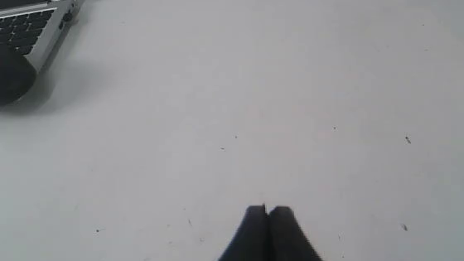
Input: How far in front of the end effector tip, along its axis, is the black mouse? [centimetres] Just the number.
Output: 30
Input: How far must the arm move sideways so the gripper is aligned with the black mouse? [centimetres] Just the number. Use signs: + is left.
Output: 25
